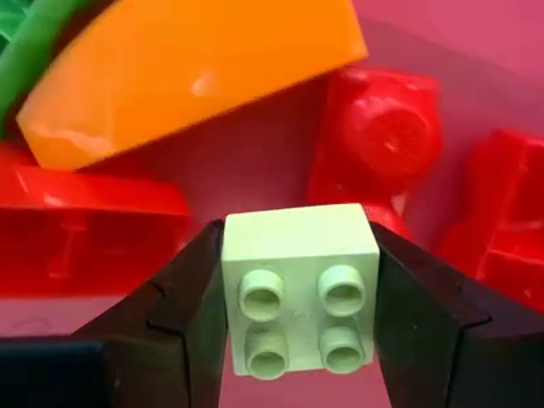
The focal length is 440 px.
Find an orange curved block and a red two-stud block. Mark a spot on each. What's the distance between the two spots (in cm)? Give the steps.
Orange curved block: at (238, 24), depth: about 10.9 cm
Red two-stud block: at (39, 234), depth: about 10.9 cm
Offset across the image: about 7.3 cm
Depth offset = 10.9 - 10.9 = 0.0 cm
Straight-line distance = sqrt(offset across the image^2 + depth offset^2) = sqrt(7.3^2 + 0.0^2) = 7.3 cm
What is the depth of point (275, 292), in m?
0.084
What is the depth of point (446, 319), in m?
0.063
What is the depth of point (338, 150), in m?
0.123
